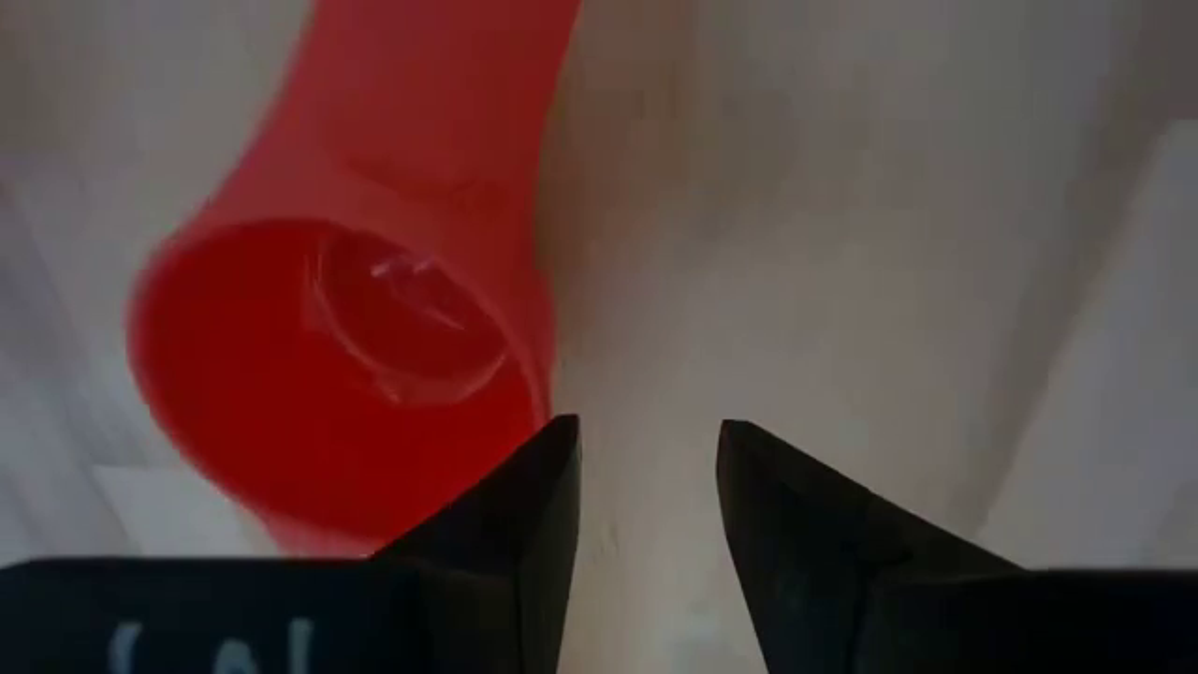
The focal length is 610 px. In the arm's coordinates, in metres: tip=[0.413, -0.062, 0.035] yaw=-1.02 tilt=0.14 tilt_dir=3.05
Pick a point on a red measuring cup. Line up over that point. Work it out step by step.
Red measuring cup: pixel (347, 366)
Going straight down, the gripper lands at: (660, 338)
Offset right in the picture ≈ -0.075 m
Offset up in the picture ≈ -0.003 m
Picture right, in the arm's axes = (cos(yaw), sin(yaw)) = (cos(-1.02), sin(-1.02)) = (0.523, -0.852)
Picture up, in the arm's axes = (-sin(yaw), cos(yaw)) = (0.852, 0.523)
Move = offset right × picture right + offset up × picture up = -0.075 × (0.523, -0.852) + (-0.003) × (0.852, 0.523) = (-0.042, 0.062) m
Target = tip + move = (0.413, -0.062) + (-0.042, 0.062) = (0.371, 0.000) m
Length of the move = √((-0.042)² + 0.062²) = 0.075 m
Lined up before moving (within 0.02 m)? 0.075 ≥ 0.02, so no
